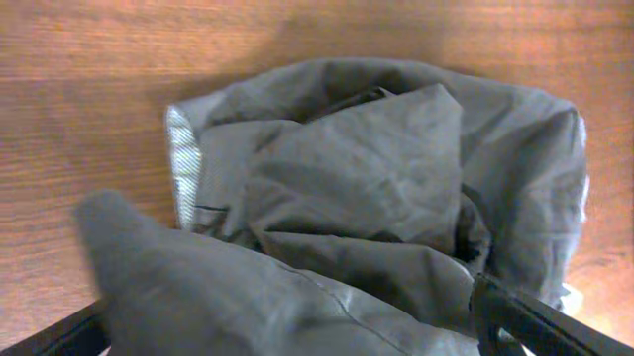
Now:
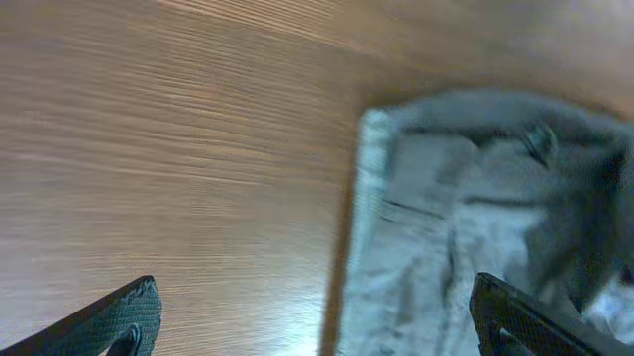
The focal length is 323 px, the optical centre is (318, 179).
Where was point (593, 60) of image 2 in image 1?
[484, 13]
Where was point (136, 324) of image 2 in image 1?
on the gripper
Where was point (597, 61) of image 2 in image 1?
[489, 13]
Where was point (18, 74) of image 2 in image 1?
out of view
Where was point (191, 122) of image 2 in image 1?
[50, 193]
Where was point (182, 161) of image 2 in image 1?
[52, 236]
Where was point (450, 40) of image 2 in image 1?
[320, 33]
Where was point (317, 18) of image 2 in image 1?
[163, 51]
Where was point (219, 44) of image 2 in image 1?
[58, 106]
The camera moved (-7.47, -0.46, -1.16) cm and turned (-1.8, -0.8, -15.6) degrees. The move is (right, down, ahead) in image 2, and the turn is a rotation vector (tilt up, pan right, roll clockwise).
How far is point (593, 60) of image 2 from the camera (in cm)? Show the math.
Match in image 1: (484, 13)
Lens distortion: small
Without the rotation = (484, 13) rotated by (1.8, 0.8, 15.6) degrees = (533, 52)
Shift in x = 533 - 593 = -60 px
Pixels from centre = 533 - 318 = 215 px
Depth = (focal length · move right - pixels from centre · move ahead) / shift = (323 · (-7.47) - 215 · (-1.16)) / (-60) = (-2412.81 - (-249.4)) / (-60) = -2163.41 / (-60) = 36.1 cm
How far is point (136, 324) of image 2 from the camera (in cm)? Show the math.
Match in image 1: it moves with the camera, so can't triangulate
Estimated depth ≈ 8.3 cm
